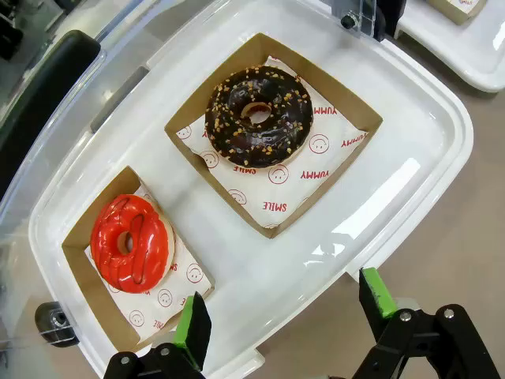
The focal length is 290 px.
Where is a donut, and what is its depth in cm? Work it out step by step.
Position in the image: (263, 88)
Edges: (212, 94), (305, 139)
Span in the image = √((305 - 212)² + (139 - 94)²) = 103 px
True span ≈ 8.8 cm
Depth = focal length · true span / span in the image = 290 · 8.8 / 103 = 24.8 cm
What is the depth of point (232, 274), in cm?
23.4
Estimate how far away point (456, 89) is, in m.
0.248
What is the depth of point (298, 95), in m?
0.228
